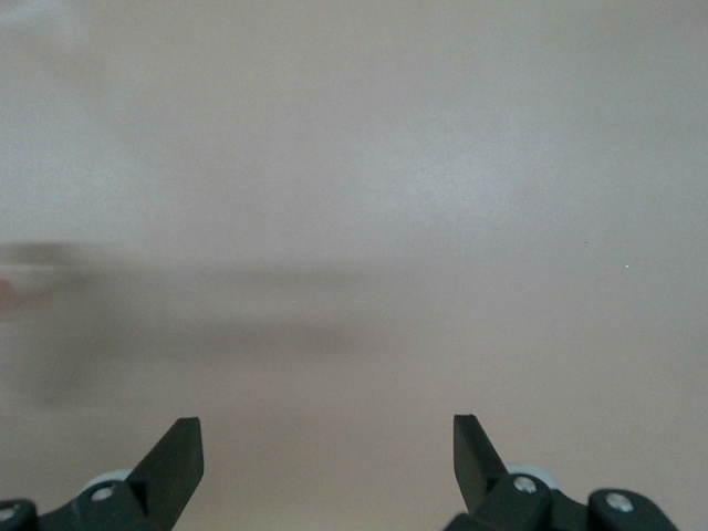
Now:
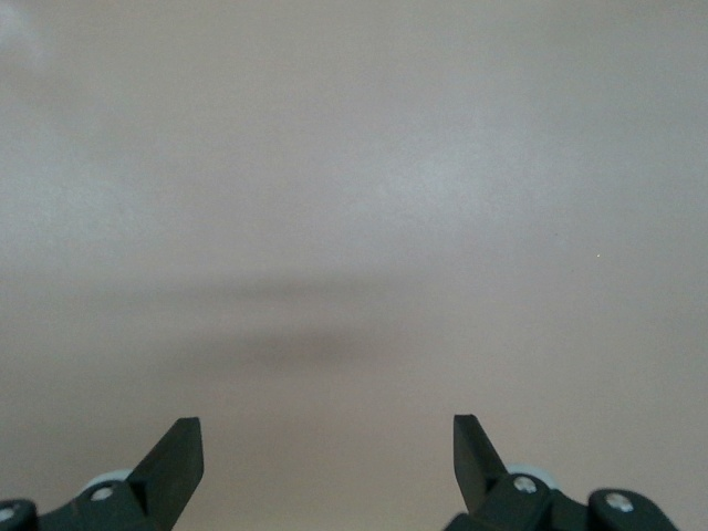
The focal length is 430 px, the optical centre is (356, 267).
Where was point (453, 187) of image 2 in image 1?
[483, 189]
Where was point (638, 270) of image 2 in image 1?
[667, 283]
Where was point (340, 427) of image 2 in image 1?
[355, 425]
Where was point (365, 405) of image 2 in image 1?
[382, 404]
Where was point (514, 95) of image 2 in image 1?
[552, 99]
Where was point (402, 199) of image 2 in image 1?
[431, 199]
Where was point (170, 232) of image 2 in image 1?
[195, 220]
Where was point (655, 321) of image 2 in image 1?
[681, 335]
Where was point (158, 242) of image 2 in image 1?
[182, 229]
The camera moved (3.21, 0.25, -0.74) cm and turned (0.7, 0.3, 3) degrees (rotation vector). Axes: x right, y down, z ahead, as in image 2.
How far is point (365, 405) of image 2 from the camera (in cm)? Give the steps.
Match in image 1: (382, 404)
Lens distortion: small
With the camera's turn undone = (382, 404) rotated by (-0.7, -0.3, -3) degrees = (387, 408)
Parallax in x = 387 - 365 = 22 px
Pixels from centre = 387 - 356 = 31 px
Depth = (focal length * move right - pixels from centre * move ahead) / parallax = (430 * 3.21 - 31 * (-0.74)) / 22 = (1380.3 - (-22.94)) / 22 = 1403.24 / 22 = 63.8 cm
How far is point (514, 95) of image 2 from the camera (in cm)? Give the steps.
Match in image 1: (552, 99)
Lens distortion: small
With the camera's turn undone = (552, 99) rotated by (-0.7, -0.3, -3) degrees = (540, 96)
Parallax in x = 540 - 514 = 26 px
Pixels from centre = 540 - 356 = 184 px
Depth = (focal length * move right - pixels from centre * move ahead) / parallax = (430 * 3.21 - 184 * (-0.74)) / 26 = (1380.3 - (-136.16)) / 26 = 1516.46 / 26 = 58.3 cm
